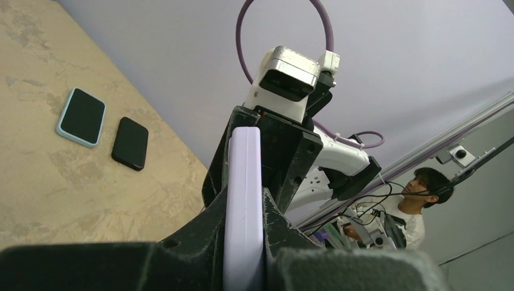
width of the black phone seen at (130, 143)? -> 7.8 centimeters
need distance the teal case seen at (82, 117) to the black phone seen at (130, 143) -> 11.2 centimeters
